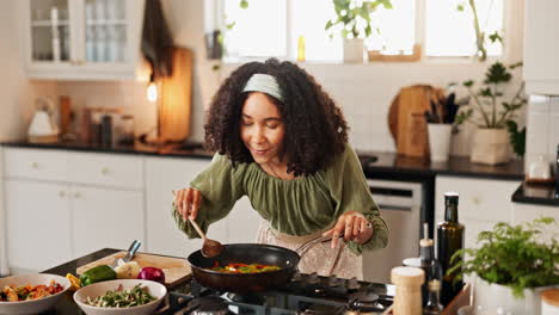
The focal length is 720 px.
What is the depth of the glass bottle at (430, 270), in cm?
167.2
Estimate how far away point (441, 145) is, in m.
4.01
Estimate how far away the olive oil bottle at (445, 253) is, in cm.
179.5
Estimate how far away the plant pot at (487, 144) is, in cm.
392.8
